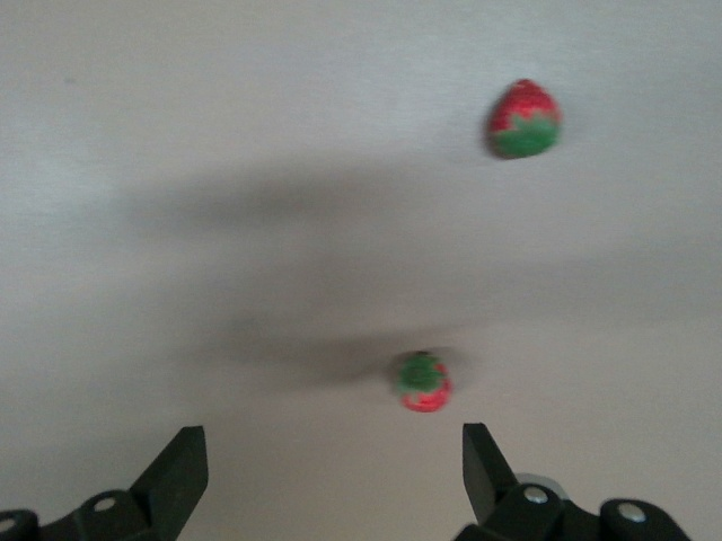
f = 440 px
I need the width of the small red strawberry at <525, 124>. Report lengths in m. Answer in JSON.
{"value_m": 0.03}
